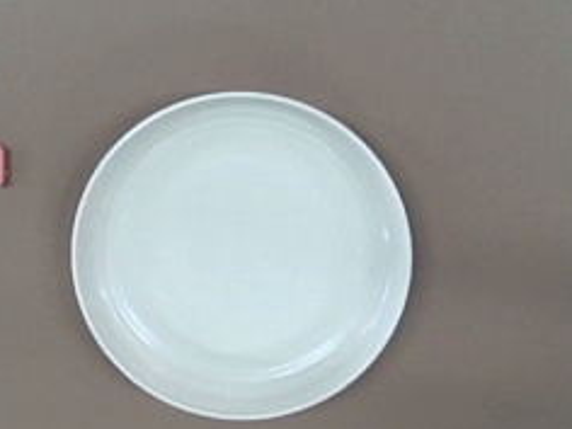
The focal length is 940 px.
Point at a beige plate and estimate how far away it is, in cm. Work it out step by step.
Pixel: (243, 255)
Edges: (71, 256), (413, 256)
Size in the image = 413 − 71 = 342 px
True size ≈ 20.0 cm
Depth = focal length × true size ÷ size in the image = 940 × 20.0 ÷ 342 = 55.0 cm
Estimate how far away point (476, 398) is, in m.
0.590
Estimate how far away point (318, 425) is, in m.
0.600
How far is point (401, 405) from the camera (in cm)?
59.4
